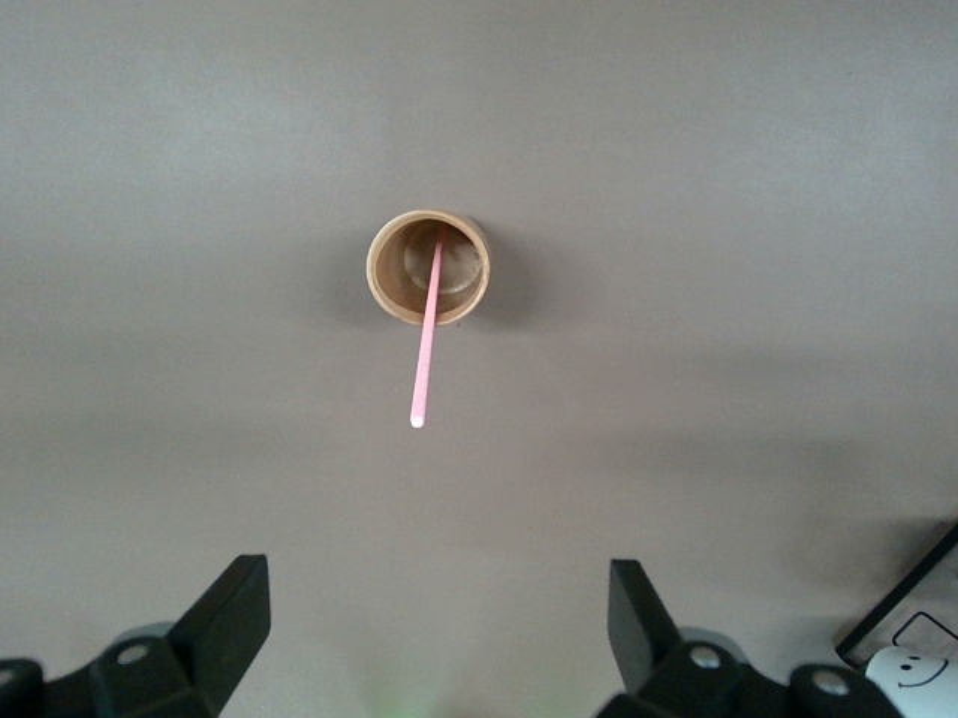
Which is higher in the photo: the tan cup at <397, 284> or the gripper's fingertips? The tan cup at <397, 284>.
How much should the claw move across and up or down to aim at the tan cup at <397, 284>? Left 0.052 m, up 0.085 m.
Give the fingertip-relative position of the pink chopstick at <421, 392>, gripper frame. Left 0.025 m, up 0.018 m, forward 0.196 m.
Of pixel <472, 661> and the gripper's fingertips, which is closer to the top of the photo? The gripper's fingertips.
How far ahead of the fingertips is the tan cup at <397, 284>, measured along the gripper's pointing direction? Approx. 0.296 m.
